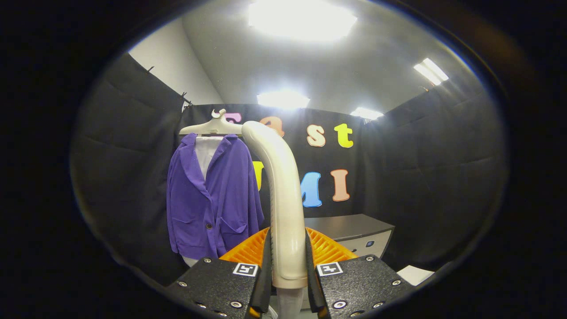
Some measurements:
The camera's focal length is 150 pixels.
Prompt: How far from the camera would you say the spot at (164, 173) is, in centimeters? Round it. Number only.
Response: 79

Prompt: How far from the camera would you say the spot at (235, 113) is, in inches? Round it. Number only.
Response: 44

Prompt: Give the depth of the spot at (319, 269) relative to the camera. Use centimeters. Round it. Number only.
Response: 6

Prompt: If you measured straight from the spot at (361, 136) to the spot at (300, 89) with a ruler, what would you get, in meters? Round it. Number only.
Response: 2.22

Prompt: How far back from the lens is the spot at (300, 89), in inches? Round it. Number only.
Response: 110

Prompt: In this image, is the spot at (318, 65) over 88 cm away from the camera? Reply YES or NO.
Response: YES

